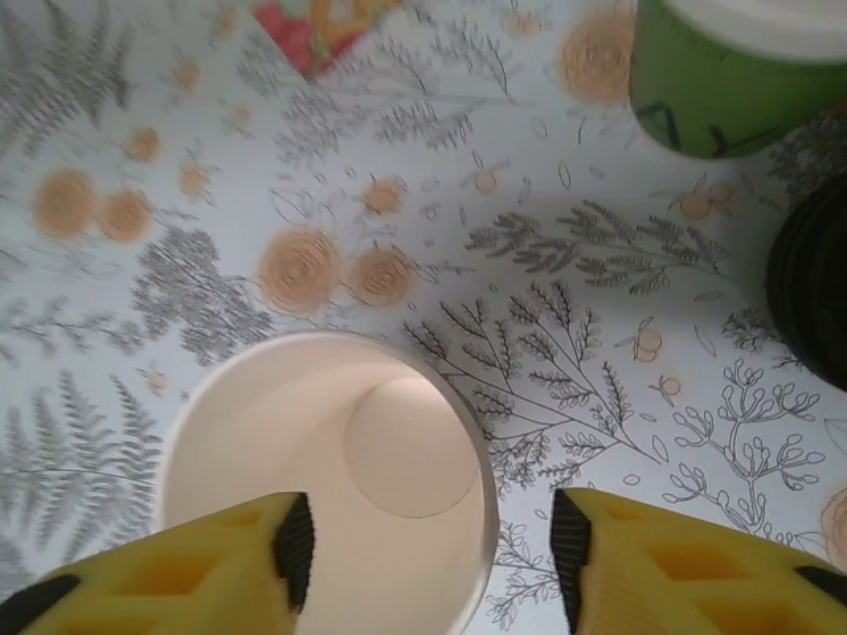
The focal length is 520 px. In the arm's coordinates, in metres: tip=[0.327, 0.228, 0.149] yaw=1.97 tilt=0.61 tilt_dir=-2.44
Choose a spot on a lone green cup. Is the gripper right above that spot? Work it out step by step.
Lone green cup: pixel (728, 93)
Spot straight below the gripper: (495, 441)
Error right in the image ≈ 0.079 m
Error up in the image ≈ 0.108 m
Image right, in the arm's axes = (cos(yaw), sin(yaw)) = (cos(1.97), sin(1.97)) = (-0.389, 0.921)
Image up, in the arm's axes = (-sin(yaw), cos(yaw)) = (-0.921, -0.389)
Move = error right × image right + error up × image up = 0.079 × (-0.389, 0.921) + 0.108 × (-0.921, -0.389) = (-0.130, 0.031) m
Target = tip + move = (0.327, 0.228) + (-0.130, 0.031) = (0.197, 0.259) m
Distance to move = √((-0.130)² + 0.031²) = 0.134 m
Lined up (within 0.02 m)? 0.134 ≥ 0.02, so no
